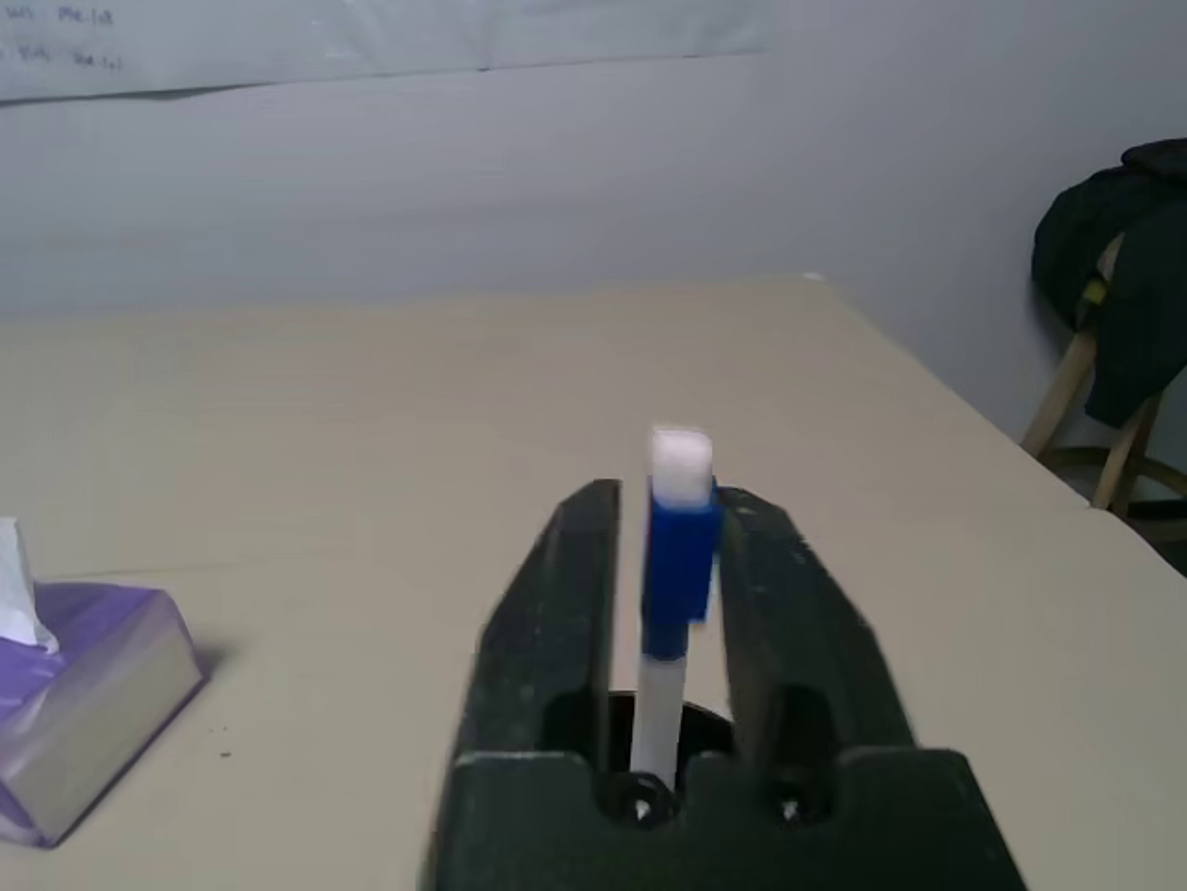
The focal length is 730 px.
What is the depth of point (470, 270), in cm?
142.2
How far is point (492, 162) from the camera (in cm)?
133.1
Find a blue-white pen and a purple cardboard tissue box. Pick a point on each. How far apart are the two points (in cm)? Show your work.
Blue-white pen: at (687, 518), depth ≈ 11.2 cm
Purple cardboard tissue box: at (84, 706), depth ≈ 30.7 cm
Offset across the image ≈ 25.2 cm
Depth offset = 30.7 - 11.2 = 19.5 cm
Total distance = √(offset across the image² + depth offset²) = √(25.2² + 19.5²) = 31.9 cm
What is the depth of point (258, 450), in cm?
62.3
